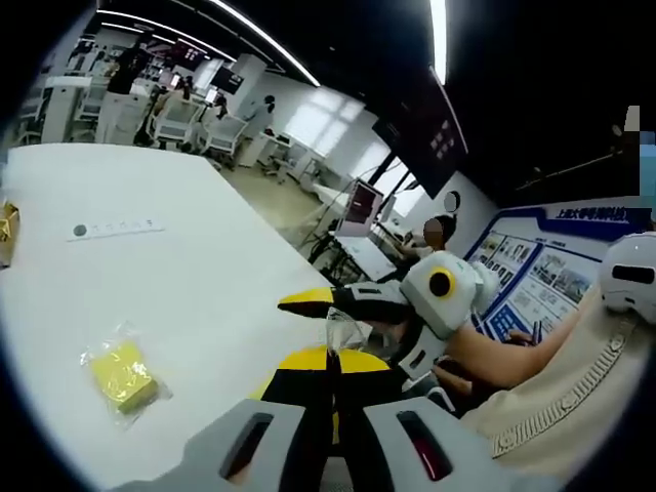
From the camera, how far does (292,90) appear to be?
4695 millimetres

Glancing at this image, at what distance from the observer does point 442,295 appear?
17.2cm

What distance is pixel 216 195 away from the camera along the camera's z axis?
30.08 inches

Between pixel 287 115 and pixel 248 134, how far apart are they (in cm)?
232.8

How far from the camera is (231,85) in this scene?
2519 mm

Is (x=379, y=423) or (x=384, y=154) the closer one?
(x=379, y=423)

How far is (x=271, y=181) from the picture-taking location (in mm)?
4161

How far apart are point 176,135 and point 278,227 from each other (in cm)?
185.6

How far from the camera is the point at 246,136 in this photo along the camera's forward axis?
10.097ft

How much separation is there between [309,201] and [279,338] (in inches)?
171.47

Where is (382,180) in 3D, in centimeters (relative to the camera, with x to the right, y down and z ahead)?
(110.7, -143.8, 452.4)

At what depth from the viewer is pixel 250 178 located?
3.578 m

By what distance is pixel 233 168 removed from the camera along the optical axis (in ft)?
11.416

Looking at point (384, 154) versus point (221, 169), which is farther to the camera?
point (384, 154)

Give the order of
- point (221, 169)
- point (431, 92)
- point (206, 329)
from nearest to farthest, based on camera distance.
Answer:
point (206, 329) → point (431, 92) → point (221, 169)

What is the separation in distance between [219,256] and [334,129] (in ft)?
16.329

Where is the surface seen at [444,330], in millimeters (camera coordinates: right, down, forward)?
(103, 77, 170)

